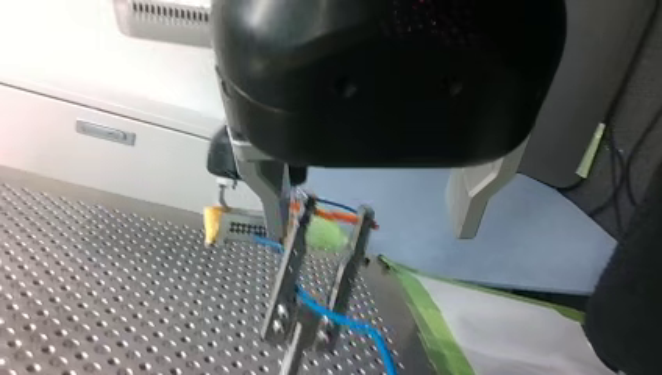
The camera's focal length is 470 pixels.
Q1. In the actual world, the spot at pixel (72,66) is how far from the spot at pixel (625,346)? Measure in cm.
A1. approximately 114.3 cm

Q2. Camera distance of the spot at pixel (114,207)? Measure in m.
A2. approximately 0.578 m

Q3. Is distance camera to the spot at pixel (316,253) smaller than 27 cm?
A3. no

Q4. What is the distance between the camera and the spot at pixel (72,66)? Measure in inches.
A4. approximately 40.7 in

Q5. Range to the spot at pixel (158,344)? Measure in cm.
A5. approximately 34.3 cm

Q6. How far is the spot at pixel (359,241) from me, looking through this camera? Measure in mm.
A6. approximately 198 mm

